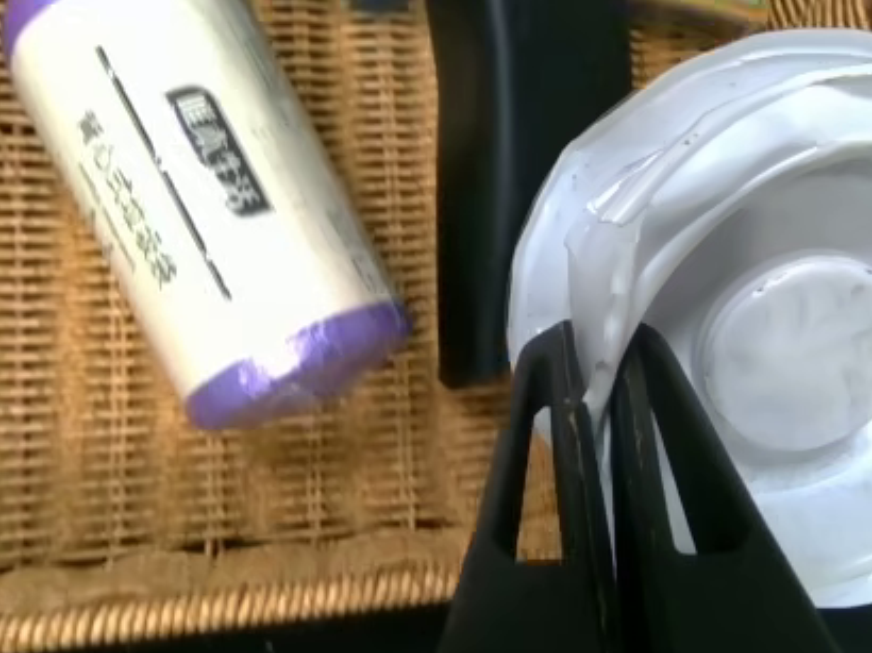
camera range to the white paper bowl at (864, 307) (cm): 12
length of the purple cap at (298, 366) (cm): 6
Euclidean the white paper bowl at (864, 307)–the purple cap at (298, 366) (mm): 124
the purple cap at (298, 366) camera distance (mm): 166
